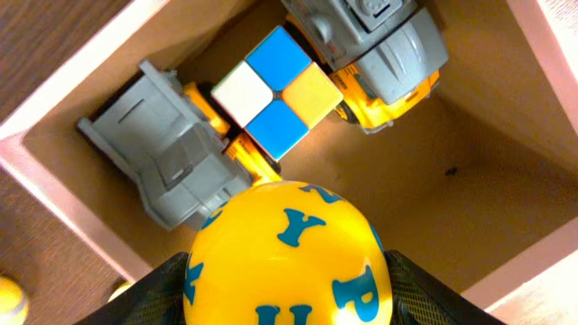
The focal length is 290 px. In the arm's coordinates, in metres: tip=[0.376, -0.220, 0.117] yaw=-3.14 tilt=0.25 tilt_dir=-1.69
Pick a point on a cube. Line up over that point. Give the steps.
Cube: at (275, 129)
Spot straight below the gripper: (286, 267)
Error right in the picture ≈ -0.005 m
Error up in the picture ≈ 0.038 m
Picture right, in the arm's axes = (cos(yaw), sin(yaw)) = (cos(-3.14), sin(-3.14)) = (-1.000, -0.002)
Picture up, in the arm's axes = (-sin(yaw), cos(yaw)) = (0.002, -1.000)
Move = error right · picture right + error up · picture up = -0.005 · (-1.000, -0.002) + 0.038 · (0.002, -1.000) = (0.005, -0.038) m
New position = tip + move = (0.376, -0.220) + (0.005, -0.038) = (0.381, -0.258) m
Length of the move = √(0.005² + (-0.038)²) = 0.038 m
Lined up to begin with (within 0.02 m)? 0.038 ≥ 0.02, so no
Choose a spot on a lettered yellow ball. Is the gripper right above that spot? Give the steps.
Lettered yellow ball: at (287, 267)
Spot straight below the gripper: (286, 267)
Error right in the picture ≈ 0.000 m
Error up in the picture ≈ 0.012 m
Picture right, in the arm's axes = (cos(yaw), sin(yaw)) = (cos(-3.14), sin(-3.14)) = (-1.000, -0.002)
Picture up, in the arm's axes = (-sin(yaw), cos(yaw)) = (0.002, -1.000)
Move = error right · picture right + error up · picture up = 0.000 · (-1.000, -0.002) + 0.012 · (0.002, -1.000) = (0.000, -0.012) m
New position = tip + move = (0.376, -0.220) + (0.000, -0.012) = (0.376, -0.232) m
Length of the move = √(0.000² + (-0.012)²) = 0.012 m
Lined up (within 0.02 m)? 0.012 < 0.02, so yes
